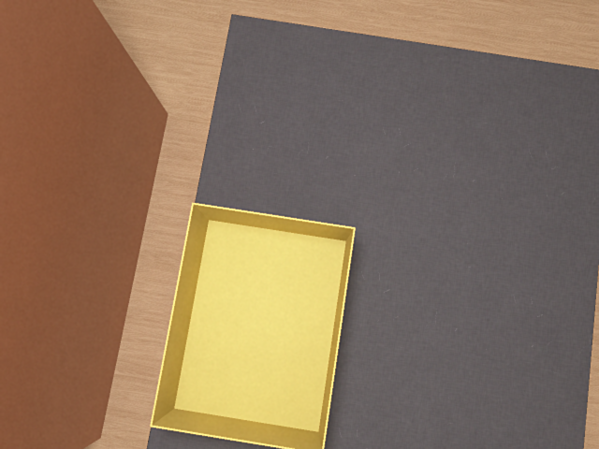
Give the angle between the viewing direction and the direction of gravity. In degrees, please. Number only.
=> 9
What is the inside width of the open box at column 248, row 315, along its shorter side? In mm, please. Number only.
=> 283
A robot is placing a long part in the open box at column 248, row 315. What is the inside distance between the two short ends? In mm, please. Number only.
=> 376
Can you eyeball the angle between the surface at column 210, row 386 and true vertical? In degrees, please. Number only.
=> 90
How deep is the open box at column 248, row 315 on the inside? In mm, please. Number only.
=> 169
